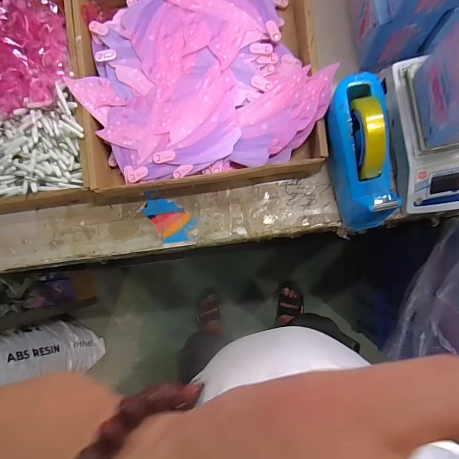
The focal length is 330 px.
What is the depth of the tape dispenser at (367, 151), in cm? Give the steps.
Endpoints: (348, 76), (371, 228)
True size ~ 22.2 cm
Size in the image = sqrt((371 - 348)**2 + (228 - 76)**2) = 154 px
Distance = focal length * true size / size in the image = 330 * 22.2 / 154 = 47.6 cm
